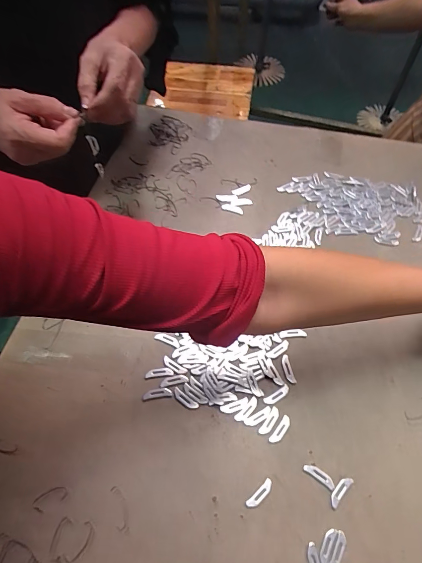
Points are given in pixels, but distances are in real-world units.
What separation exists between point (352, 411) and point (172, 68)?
104.4 centimetres

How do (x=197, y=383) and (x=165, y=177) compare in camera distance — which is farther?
(x=165, y=177)

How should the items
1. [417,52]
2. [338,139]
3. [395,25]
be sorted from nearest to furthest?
[338,139] < [395,25] < [417,52]

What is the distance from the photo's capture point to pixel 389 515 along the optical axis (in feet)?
1.184

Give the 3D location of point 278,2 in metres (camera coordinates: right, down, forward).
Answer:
(0.406, -1.674, 2.053)

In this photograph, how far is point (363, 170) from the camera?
627 millimetres

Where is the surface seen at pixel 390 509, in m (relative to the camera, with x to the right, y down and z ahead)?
(0.191, 0.242, 0.363)

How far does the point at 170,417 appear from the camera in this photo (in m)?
0.408

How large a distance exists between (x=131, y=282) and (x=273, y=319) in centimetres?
12.7

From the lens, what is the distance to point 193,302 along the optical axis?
0.765 ft

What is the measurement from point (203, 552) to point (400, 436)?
0.252 metres

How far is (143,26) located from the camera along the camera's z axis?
49.4 cm

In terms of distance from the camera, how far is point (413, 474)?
1.245 feet

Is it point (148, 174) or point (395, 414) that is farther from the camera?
point (148, 174)

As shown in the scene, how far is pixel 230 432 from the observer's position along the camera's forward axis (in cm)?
39.9

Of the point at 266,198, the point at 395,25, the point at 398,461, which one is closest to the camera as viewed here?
the point at 398,461

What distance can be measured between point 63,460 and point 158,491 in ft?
0.368

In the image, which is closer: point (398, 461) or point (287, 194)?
point (398, 461)

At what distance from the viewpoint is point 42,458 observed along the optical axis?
1.263ft

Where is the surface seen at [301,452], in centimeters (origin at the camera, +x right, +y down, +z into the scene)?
(10.3, 19.4, 38.9)

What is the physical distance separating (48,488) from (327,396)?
0.334m

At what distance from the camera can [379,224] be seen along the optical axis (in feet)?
1.789

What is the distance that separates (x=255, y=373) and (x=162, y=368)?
0.118 m
